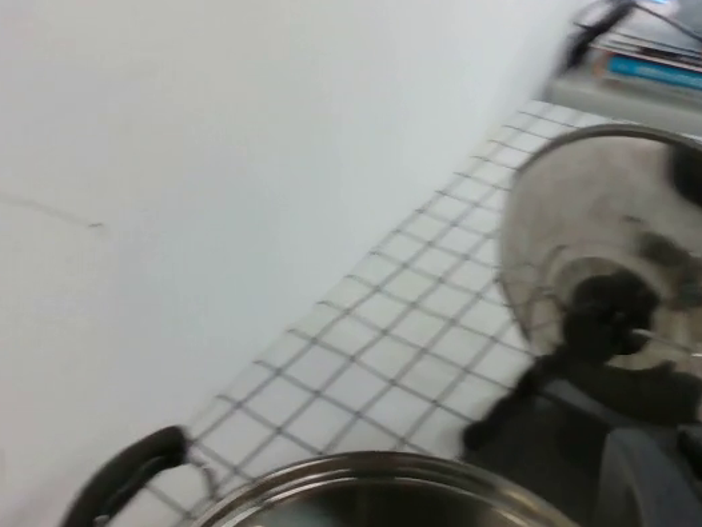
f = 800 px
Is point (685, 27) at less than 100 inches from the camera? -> Yep.
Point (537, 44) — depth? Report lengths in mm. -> Approximately 1030 millimetres.
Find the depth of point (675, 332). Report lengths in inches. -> Approximately 19.0 inches.
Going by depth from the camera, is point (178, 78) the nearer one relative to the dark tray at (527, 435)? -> Yep.
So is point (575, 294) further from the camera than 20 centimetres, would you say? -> Yep.
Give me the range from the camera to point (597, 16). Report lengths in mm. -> Approximately 1186 millimetres.
